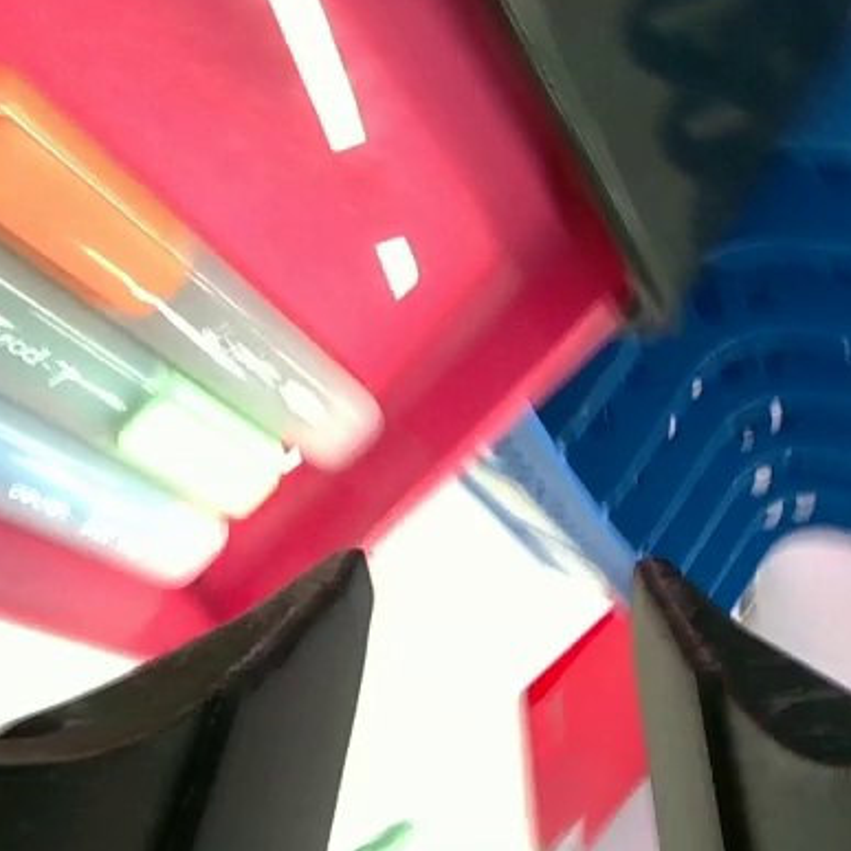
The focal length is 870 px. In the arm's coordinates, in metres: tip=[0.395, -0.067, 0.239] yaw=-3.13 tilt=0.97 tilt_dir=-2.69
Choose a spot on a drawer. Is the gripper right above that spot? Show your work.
Drawer: at (392, 137)
Going straight down, the gripper lands at: (203, 434)
Offset right in the picture ≈ 0.052 m
Offset up in the picture ≈ 0.058 m
Picture right, in the arm's axes = (cos(yaw), sin(yaw)) = (cos(-3.13), sin(-3.13)) = (-1.000, -0.012)
Picture up, in the arm's axes = (-sin(yaw), cos(yaw)) = (0.012, -1.000)
Move = offset right * picture right + offset up * picture up = 0.052 * (-1.000, -0.012) + 0.058 * (0.012, -1.000) = (-0.051, -0.059) m
Goal = tip + move = (0.395, -0.067) + (-0.051, -0.059) = (0.344, -0.126) m
Distance to move = sqrt((-0.051)^2 + (-0.059)^2) = 0.078 m
Lined up (within 0.02 m)? 0.078 >= 0.02, so no
